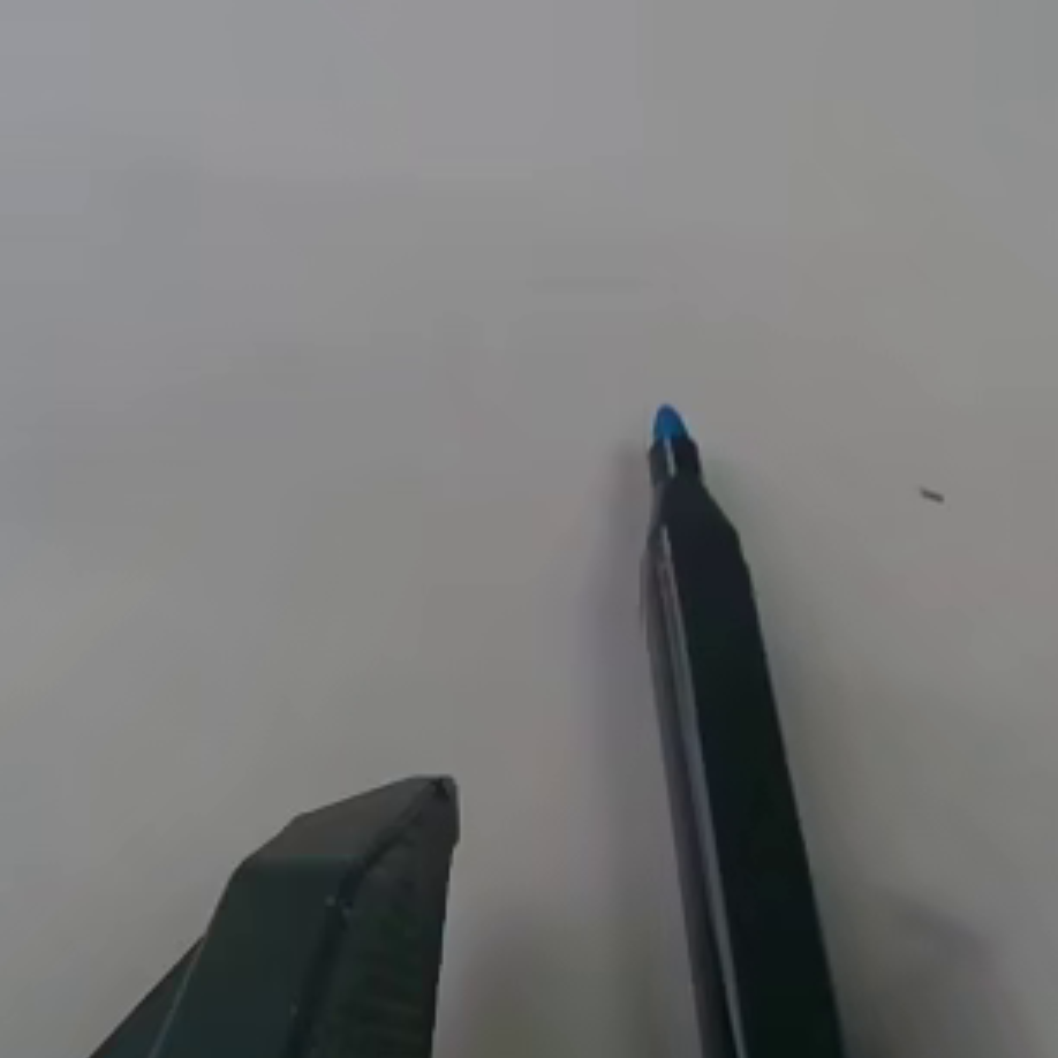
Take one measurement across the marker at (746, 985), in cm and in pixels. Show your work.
Actual size ≈ 1.0 cm
Endpoints: (695, 994), (828, 971)
Size in the image = √((828 - 695)² + (994 - 971)²) = 135 px
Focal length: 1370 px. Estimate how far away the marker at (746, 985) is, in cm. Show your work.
Distance from the camera = focal length · actual size / size in the image = 1370 · 1.0 / 135 = 10.1 cm
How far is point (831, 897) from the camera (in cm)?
11.4
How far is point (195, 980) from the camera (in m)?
0.071
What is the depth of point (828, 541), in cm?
13.6
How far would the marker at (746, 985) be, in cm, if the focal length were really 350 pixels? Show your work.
Distance from the camera = focal length · actual size / size in the image = 350 · 1.0 / 135 = 2.6 cm
